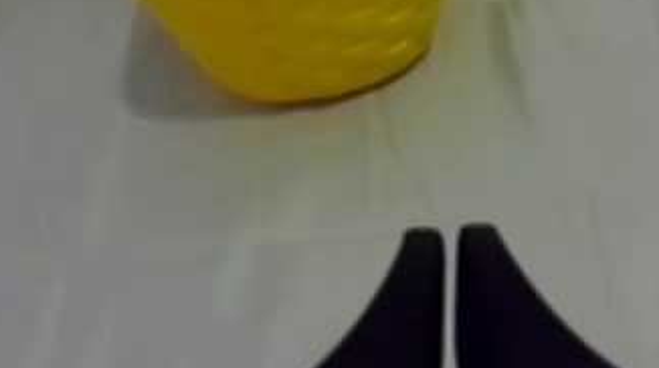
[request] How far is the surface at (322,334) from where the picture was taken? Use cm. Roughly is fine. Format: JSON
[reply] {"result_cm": 37}
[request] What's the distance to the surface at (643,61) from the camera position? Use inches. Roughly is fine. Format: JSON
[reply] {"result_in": 17}
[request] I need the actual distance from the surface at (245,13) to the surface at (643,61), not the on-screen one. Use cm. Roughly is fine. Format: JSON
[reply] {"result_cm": 23}
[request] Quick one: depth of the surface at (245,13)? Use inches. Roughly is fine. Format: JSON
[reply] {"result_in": 16}
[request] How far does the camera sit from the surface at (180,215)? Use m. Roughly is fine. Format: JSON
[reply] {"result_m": 0.44}
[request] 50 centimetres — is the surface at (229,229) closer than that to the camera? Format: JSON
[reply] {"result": true}
